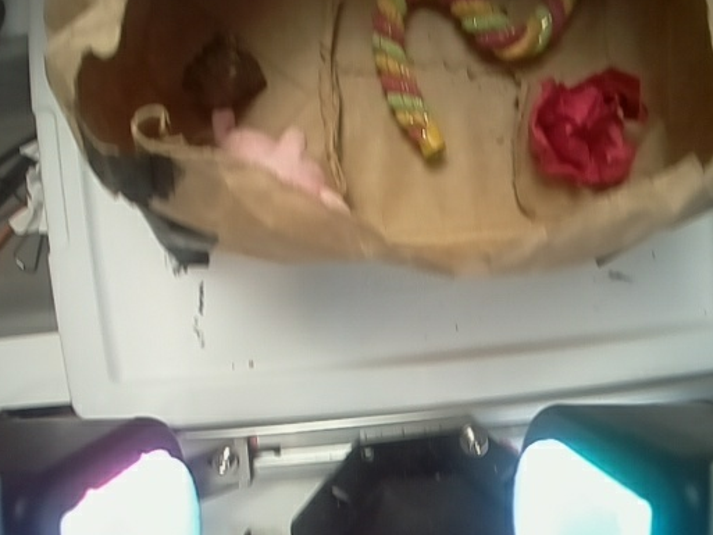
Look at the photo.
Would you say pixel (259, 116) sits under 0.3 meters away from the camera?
Yes
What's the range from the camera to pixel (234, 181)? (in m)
0.132 meters
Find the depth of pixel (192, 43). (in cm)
25.5 centimeters
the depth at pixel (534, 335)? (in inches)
10.2 inches
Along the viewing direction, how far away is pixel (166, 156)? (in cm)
12.9 centimeters
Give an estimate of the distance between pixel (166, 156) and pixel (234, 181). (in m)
0.021 meters
